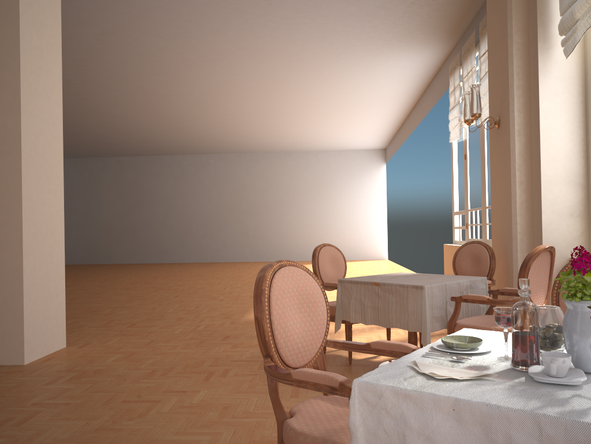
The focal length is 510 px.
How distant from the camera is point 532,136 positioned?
4.08m

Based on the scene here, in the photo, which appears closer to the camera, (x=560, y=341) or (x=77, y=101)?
(x=560, y=341)

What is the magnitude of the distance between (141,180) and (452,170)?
44.9 feet

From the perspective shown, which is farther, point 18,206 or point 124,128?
point 124,128

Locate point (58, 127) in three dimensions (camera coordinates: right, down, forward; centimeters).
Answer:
(-220, -93, 474)

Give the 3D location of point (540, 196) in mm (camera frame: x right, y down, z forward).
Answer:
(1896, -247, 3961)

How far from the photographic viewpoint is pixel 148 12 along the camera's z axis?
6823mm

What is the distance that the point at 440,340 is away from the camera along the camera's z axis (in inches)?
64.4

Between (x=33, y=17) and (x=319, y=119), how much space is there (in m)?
9.67

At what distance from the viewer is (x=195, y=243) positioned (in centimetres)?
1893

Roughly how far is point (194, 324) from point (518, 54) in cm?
425

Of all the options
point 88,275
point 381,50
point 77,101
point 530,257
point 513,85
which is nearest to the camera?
point 530,257

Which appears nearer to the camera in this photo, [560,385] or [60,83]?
[560,385]

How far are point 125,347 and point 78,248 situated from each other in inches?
627

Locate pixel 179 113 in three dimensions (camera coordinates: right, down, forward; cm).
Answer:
(-283, -280, 1254)

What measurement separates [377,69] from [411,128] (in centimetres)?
368

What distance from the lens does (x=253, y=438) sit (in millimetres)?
2577

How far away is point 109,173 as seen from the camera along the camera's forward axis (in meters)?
19.2

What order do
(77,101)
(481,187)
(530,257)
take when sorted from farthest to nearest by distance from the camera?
(77,101), (481,187), (530,257)

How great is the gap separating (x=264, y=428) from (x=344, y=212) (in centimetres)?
1607

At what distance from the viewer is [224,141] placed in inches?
650

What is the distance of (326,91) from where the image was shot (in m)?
10.8

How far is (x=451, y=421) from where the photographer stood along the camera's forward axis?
3.54 feet
